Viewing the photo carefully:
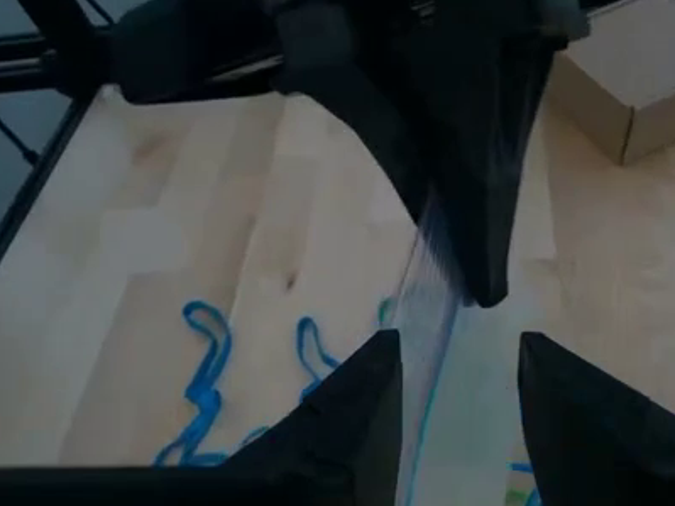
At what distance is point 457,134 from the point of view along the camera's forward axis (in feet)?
0.430

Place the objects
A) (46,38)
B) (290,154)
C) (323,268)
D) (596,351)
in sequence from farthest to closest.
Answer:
1. (46,38)
2. (290,154)
3. (323,268)
4. (596,351)

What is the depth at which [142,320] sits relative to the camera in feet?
1.285

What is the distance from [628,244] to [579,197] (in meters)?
0.049

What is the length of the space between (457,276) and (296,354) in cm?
21.1

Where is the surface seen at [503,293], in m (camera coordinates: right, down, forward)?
(0.048, 0.012, 0.154)

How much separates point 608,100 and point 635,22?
81 millimetres

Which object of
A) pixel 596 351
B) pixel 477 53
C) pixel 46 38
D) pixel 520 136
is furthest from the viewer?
pixel 46 38

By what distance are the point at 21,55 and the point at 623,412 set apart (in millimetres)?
701

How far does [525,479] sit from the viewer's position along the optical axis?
10.62 inches

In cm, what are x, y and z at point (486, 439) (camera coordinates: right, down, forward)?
(8.0, 10.0, 28.7)

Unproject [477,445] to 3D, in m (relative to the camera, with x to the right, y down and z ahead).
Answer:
(0.076, 0.104, 0.286)

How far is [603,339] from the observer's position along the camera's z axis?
30.2 centimetres

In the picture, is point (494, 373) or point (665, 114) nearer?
point (494, 373)

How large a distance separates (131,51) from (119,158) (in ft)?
1.184

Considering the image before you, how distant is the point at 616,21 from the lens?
15.21 inches

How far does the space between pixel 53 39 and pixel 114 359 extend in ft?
1.107

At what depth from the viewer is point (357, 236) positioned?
15.39 inches

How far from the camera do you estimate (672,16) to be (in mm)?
376

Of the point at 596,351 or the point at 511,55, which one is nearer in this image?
the point at 511,55

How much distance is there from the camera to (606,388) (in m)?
0.072

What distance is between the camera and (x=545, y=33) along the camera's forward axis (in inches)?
4.86

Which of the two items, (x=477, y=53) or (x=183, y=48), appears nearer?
(x=477, y=53)
